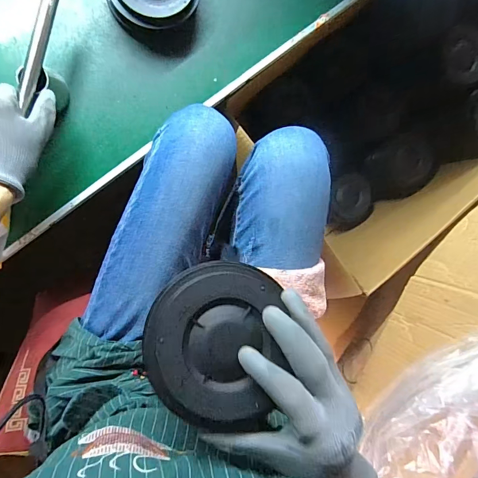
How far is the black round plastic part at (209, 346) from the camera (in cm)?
28.5
